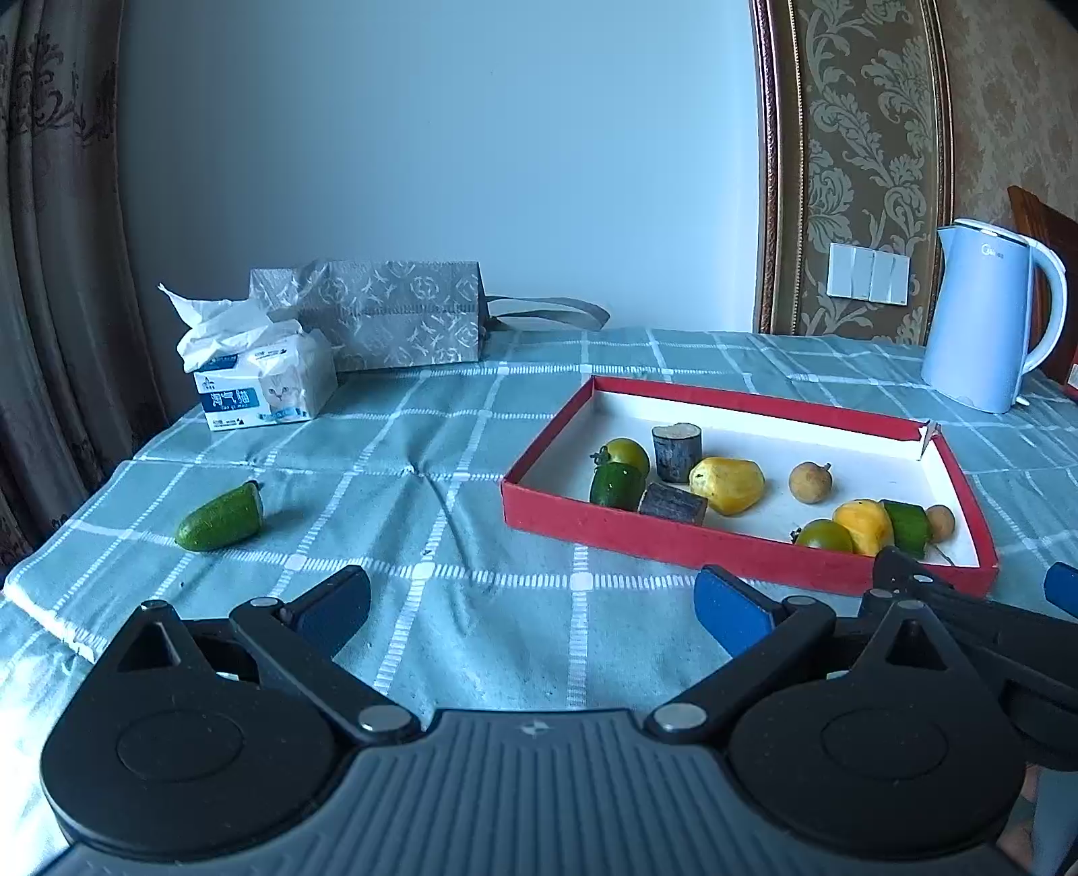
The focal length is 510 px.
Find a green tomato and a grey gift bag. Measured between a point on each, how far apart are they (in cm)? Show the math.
Green tomato: at (623, 451), depth ≈ 32.9 cm
Grey gift bag: at (383, 315), depth ≈ 55.7 cm
Gap across the image ≈ 28.2 cm
Depth gap = 55.7 - 32.9 = 22.8 cm
Straight-line distance = √(gap across the image² + depth gap²) = √(28.2² + 22.8²) = 36.3 cm
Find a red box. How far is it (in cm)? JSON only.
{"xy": [874, 448], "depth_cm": 36.2}
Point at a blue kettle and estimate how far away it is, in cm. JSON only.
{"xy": [956, 372], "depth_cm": 46.5}
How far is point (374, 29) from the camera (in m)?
0.602
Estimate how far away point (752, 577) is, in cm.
26.0
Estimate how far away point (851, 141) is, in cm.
58.1
